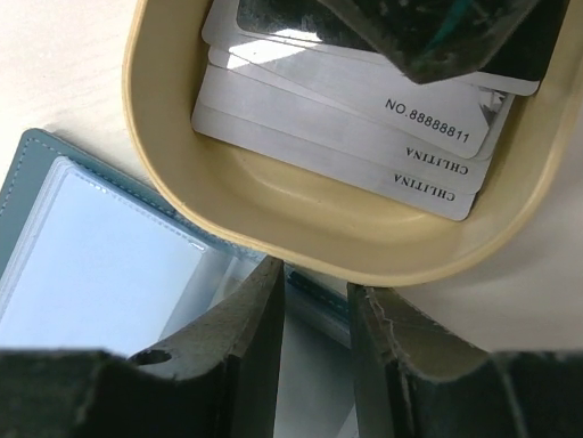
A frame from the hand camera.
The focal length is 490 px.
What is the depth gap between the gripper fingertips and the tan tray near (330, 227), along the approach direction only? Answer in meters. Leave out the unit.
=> 0.005
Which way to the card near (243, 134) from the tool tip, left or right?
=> left
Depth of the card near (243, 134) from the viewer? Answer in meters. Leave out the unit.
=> 0.145
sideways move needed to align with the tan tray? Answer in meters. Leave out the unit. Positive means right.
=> 0.005
